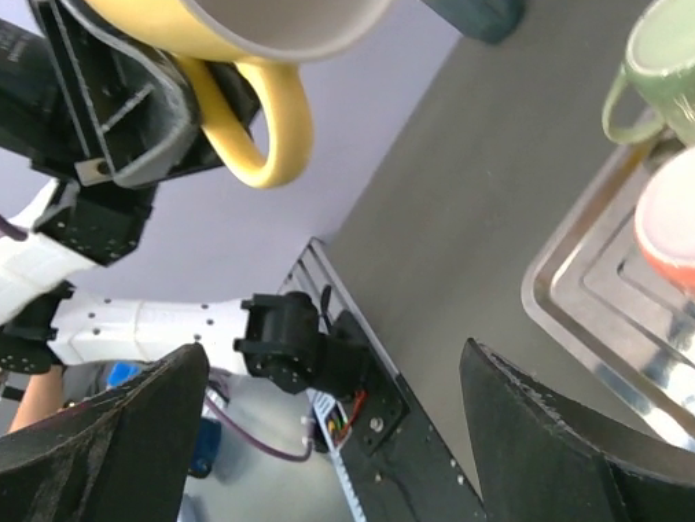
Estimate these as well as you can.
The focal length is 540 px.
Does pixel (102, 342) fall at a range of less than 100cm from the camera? Yes.
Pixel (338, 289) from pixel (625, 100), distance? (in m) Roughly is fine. 0.41m.
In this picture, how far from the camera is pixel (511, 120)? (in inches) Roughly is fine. 23in.
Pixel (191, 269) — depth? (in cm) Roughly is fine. 82cm.
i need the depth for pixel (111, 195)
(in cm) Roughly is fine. 34cm.
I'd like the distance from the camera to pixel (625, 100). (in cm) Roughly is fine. 46cm.
